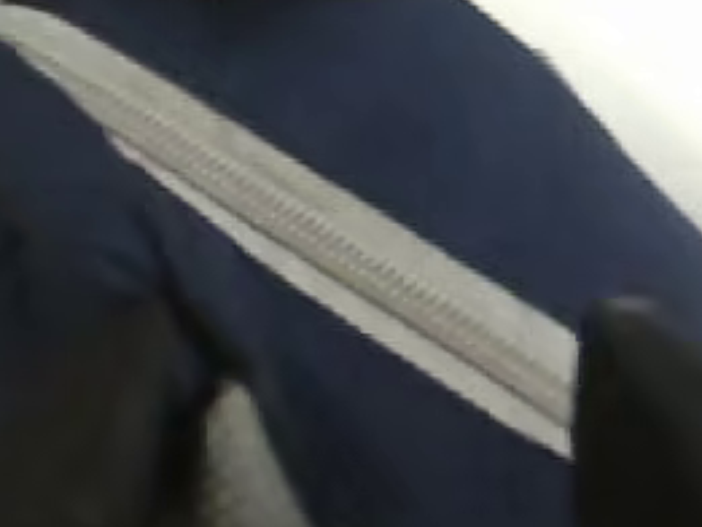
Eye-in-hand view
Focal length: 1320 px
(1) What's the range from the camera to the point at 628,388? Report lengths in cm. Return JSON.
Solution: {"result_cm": 10.5}
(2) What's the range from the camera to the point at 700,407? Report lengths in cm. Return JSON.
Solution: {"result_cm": 9.8}
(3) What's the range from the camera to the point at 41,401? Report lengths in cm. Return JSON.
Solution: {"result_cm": 9.7}
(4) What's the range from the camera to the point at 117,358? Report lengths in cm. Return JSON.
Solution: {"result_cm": 10.4}
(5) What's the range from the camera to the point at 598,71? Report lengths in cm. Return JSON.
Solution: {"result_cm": 46.6}
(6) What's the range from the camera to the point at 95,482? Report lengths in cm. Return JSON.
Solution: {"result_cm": 9.4}
